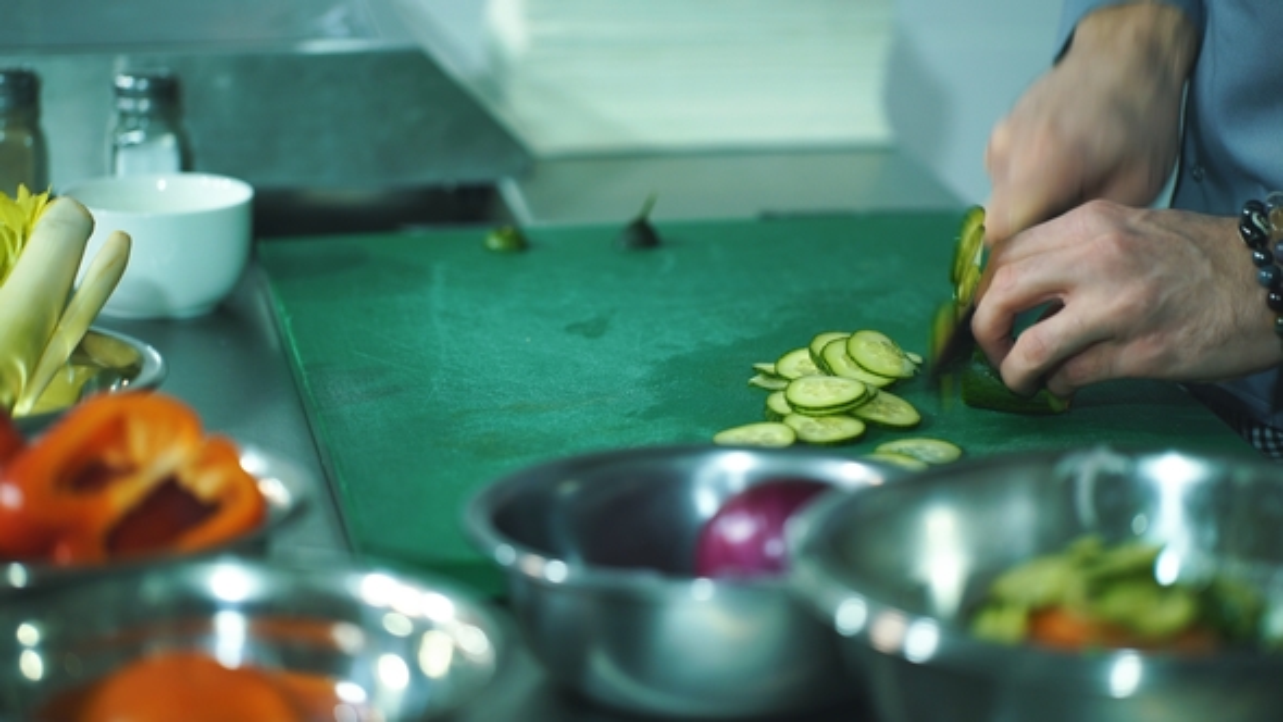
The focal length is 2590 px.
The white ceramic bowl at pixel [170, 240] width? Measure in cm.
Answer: 12.0 cm
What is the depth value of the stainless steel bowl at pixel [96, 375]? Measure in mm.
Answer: 1357 mm
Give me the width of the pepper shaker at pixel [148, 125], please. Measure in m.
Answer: 0.046 m
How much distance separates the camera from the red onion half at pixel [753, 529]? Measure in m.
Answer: 1.104 m
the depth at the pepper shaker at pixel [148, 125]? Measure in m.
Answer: 1.722 m
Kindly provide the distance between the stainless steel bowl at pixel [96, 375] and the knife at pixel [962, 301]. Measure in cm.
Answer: 49.1 cm
